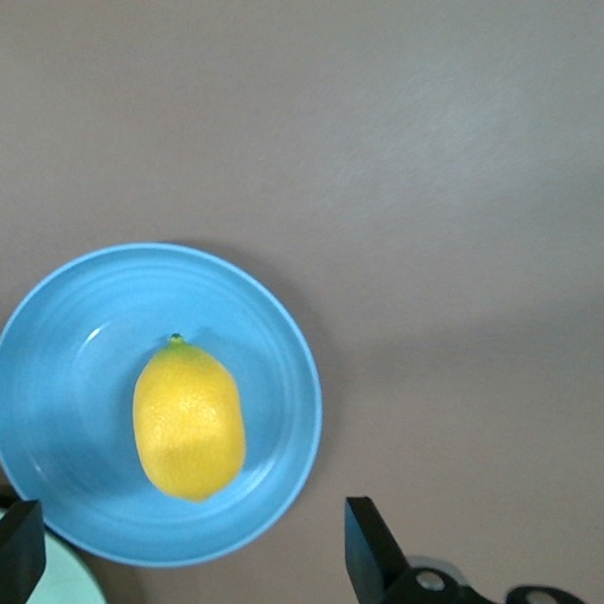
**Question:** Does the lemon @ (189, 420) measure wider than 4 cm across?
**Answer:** yes

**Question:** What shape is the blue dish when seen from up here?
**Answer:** Round, like a circle

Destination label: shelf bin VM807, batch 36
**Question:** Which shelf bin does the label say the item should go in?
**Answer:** The label says it should go in shelf bin VM807.

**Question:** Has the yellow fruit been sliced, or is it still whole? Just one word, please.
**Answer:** Whole

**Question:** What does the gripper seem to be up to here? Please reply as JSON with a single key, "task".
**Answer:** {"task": "picking up a lemon from a plate or placing it there"}

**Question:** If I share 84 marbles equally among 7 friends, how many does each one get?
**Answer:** Each friend gets 12 marbles.

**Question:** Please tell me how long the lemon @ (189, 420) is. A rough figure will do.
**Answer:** 9 cm

